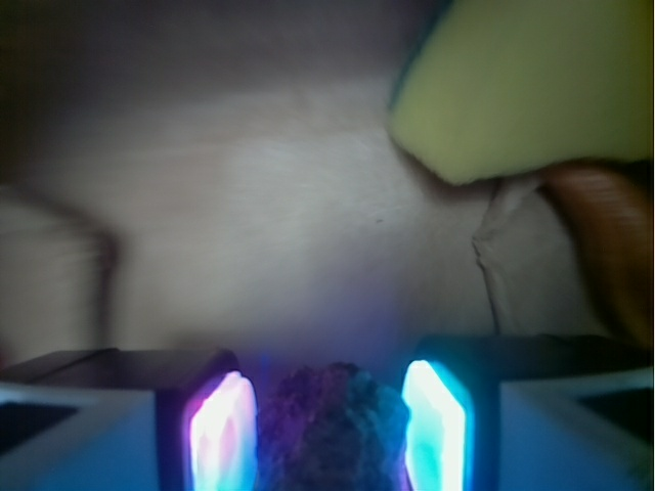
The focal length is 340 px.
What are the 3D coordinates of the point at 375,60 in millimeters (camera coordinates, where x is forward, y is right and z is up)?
(79, 15, 45)

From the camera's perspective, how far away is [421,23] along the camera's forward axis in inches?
2.87

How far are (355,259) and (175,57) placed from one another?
0.065 metres

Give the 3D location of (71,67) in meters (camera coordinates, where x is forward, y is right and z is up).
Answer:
(0.078, -0.060, 0.046)

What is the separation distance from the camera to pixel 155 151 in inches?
3.41

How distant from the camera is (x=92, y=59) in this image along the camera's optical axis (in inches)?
3.03

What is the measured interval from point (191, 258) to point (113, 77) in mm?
49

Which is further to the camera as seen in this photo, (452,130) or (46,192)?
(46,192)

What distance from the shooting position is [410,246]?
8.6 cm

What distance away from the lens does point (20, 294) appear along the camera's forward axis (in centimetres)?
8.7

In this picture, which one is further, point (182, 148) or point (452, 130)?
point (182, 148)

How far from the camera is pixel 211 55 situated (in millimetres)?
77

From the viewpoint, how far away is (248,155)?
86mm

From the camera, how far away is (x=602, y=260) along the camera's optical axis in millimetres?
72

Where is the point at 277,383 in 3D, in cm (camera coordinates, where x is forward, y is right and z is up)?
(8.8, -0.9, -3.5)

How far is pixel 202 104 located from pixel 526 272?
93 millimetres

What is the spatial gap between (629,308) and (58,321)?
0.141 m

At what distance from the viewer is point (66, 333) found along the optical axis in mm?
87

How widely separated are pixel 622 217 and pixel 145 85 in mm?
115

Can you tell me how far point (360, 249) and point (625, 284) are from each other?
60 millimetres
